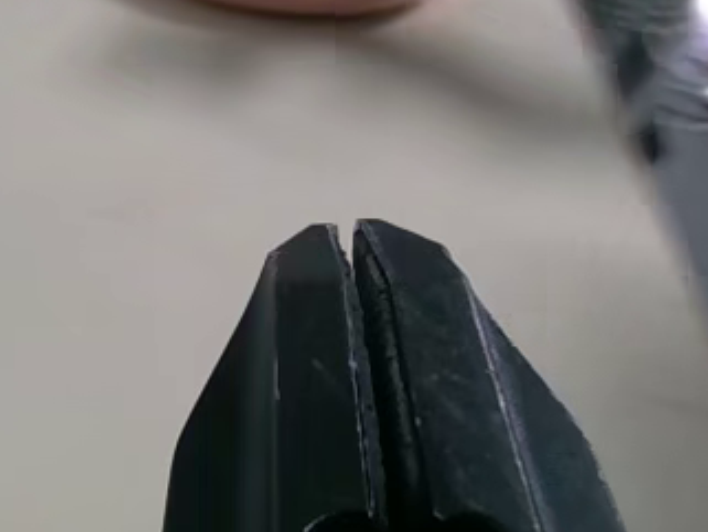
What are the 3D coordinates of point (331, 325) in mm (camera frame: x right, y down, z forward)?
(-2, 5, 75)

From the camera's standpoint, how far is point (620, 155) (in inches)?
14.03

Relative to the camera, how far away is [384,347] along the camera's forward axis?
0.241 ft

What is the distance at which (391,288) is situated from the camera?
0.260ft

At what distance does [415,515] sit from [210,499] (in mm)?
14

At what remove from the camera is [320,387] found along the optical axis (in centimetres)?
6.8

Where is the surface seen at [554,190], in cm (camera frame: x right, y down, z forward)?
(7.2, -2.8, 32.5)

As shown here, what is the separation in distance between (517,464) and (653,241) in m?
0.261

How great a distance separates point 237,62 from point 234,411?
317 millimetres

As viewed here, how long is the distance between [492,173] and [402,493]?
0.273 meters

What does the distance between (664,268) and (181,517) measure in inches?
10.27

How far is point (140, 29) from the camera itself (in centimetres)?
37.9

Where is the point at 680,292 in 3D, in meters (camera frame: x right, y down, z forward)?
(0.102, 0.008, 0.288)

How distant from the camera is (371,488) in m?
0.063

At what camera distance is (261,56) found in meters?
0.378

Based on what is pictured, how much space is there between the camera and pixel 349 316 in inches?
3.03

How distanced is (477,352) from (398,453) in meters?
0.012

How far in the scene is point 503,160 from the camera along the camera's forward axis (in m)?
0.337
